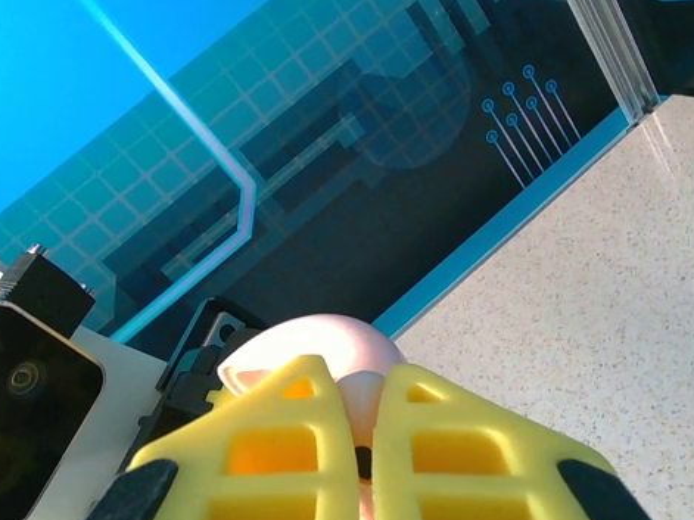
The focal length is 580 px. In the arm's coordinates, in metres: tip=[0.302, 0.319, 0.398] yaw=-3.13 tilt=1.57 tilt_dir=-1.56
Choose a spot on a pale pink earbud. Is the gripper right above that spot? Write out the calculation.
Pale pink earbud: at (366, 411)
Spot straight below the gripper: (365, 396)
Gap right in the picture ≈ 0.006 m
Gap up in the picture ≈ -0.014 m
Picture right, in the arm's axes = (cos(yaw), sin(yaw)) = (cos(-3.13), sin(-3.13)) = (-1.000, -0.012)
Picture up, in the arm's axes = (-sin(yaw), cos(yaw)) = (0.012, -1.000)
Move = gap right × picture right + gap up × picture up = 0.006 × (-1.000, -0.012) + (-0.014) × (0.012, -1.000) = (-0.006, 0.014) m
Goal = tip + move = (0.302, 0.319) + (-0.006, 0.014) = (0.296, 0.333) m
Length of the move = √((-0.006)² + 0.014²) = 0.015 m
Lined up (within 0.02 m)? 0.015 < 0.02, so yes
